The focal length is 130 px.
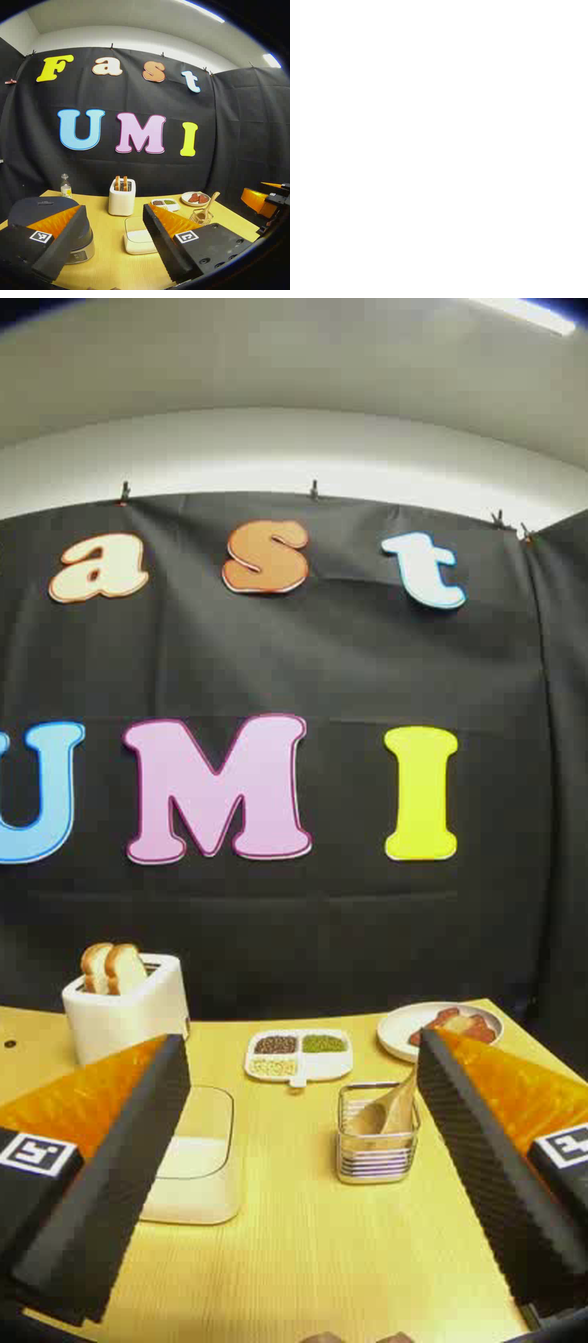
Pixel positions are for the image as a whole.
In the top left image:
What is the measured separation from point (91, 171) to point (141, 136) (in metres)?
0.438

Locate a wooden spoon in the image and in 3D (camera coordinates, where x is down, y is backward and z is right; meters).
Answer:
(205, 211), at (0.307, -0.434, 0.276)

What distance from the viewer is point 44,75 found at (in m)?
0.649

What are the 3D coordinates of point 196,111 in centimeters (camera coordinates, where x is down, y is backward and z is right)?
(-31.7, -100.7, 44.7)

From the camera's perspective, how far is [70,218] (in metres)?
0.086

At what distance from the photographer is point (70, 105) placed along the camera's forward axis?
29.40 inches

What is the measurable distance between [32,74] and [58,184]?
3.510ft

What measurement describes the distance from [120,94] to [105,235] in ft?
3.141

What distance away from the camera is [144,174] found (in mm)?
893

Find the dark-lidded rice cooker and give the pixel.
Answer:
(47, 209)

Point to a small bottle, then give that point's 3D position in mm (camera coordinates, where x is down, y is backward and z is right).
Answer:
(65, 187), at (277, -585, -431)

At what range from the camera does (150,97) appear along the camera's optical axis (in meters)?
0.916

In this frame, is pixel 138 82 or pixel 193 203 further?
pixel 138 82

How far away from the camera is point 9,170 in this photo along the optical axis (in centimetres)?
50.5

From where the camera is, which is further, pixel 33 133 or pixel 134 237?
pixel 33 133

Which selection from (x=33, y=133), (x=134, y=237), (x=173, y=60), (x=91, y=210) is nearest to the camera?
(x=134, y=237)

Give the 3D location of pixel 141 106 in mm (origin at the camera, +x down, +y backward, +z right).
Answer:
(-318, -897, -18)

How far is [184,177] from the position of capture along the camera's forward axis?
3.224 feet

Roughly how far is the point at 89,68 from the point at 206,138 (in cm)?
116.0

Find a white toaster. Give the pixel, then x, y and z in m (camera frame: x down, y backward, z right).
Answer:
(122, 196), at (0.261, -0.533, -0.091)

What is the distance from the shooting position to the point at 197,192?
85.3cm
